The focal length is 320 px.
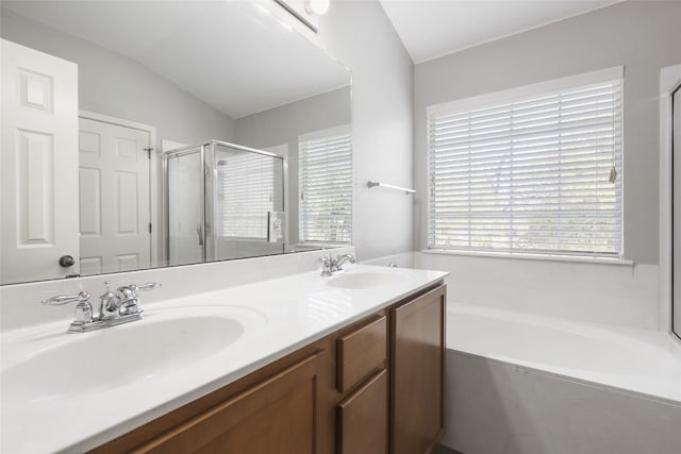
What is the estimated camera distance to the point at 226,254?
124cm

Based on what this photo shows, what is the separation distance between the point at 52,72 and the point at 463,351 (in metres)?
1.89

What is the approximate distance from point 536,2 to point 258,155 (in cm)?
214

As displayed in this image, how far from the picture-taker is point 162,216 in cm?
104

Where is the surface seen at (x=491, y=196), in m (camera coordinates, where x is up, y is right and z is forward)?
(0.24, 1.15, 2.46)

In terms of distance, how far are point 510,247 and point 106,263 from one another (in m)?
2.42

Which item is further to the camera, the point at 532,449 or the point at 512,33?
the point at 512,33

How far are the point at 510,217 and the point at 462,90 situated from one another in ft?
3.51

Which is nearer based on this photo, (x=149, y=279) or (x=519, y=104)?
(x=149, y=279)

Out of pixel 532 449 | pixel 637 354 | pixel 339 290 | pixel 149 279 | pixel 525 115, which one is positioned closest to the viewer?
pixel 149 279

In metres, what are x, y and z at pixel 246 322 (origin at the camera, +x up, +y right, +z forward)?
(-0.24, -0.24, 0.82)

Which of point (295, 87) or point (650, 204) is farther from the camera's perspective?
point (650, 204)

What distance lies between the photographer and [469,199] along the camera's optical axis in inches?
101

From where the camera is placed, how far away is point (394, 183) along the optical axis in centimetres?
246

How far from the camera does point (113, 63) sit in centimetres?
93

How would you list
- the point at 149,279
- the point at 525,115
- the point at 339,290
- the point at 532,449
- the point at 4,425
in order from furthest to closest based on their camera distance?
1. the point at 525,115
2. the point at 532,449
3. the point at 339,290
4. the point at 149,279
5. the point at 4,425

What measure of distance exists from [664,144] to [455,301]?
5.28 feet

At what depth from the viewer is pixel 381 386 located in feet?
3.45

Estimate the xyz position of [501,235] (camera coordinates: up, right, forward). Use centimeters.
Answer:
(-6, 121, 243)

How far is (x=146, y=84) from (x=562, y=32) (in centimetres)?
258

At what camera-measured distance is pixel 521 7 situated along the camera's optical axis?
7.11 ft

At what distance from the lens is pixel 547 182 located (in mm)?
2248

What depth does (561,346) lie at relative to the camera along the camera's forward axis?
6.52 ft
